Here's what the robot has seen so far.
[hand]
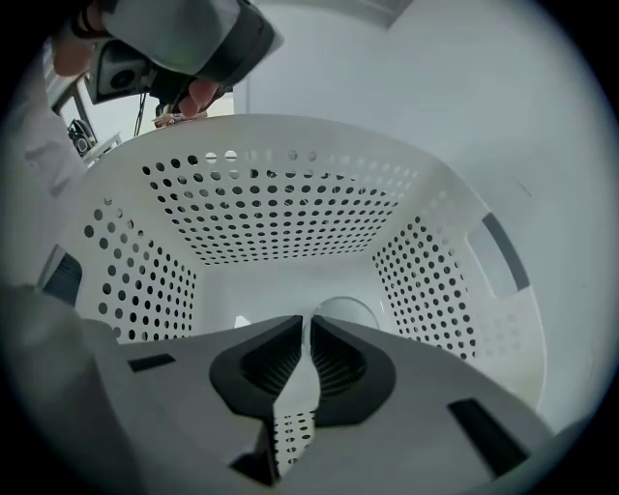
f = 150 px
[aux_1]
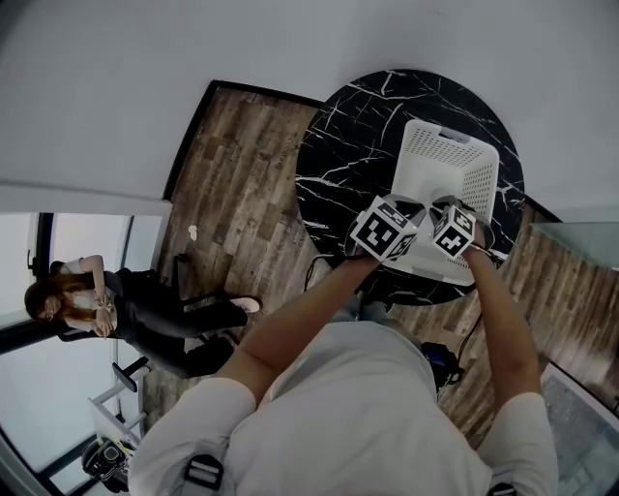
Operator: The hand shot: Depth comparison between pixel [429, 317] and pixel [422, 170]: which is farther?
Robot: pixel [429, 317]
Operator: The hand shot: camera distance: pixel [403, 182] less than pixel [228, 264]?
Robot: yes
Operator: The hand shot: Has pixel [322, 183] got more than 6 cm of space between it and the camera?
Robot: yes
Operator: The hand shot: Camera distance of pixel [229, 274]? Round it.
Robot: around 22 cm
